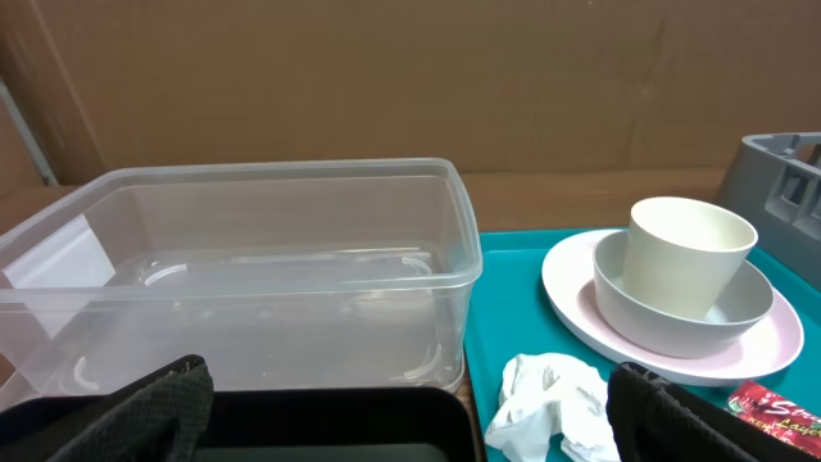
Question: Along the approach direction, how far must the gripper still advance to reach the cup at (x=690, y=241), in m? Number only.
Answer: 0.189

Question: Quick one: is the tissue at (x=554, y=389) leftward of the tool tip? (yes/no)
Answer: No

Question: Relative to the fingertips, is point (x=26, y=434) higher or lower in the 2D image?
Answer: Lower

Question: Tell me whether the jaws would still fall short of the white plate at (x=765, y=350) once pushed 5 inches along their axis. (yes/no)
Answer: Yes

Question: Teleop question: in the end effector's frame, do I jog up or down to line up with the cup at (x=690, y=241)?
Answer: down

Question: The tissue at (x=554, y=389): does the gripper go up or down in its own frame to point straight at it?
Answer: down

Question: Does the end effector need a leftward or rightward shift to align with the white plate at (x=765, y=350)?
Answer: right

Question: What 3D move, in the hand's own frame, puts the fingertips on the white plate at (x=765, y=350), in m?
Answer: 0.248 right; 0.130 down; 0.153 forward

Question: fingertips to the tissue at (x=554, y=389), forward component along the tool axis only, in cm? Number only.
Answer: 9.7

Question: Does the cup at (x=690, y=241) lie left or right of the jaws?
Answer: right

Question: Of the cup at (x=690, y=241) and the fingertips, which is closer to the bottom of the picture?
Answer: The fingertips

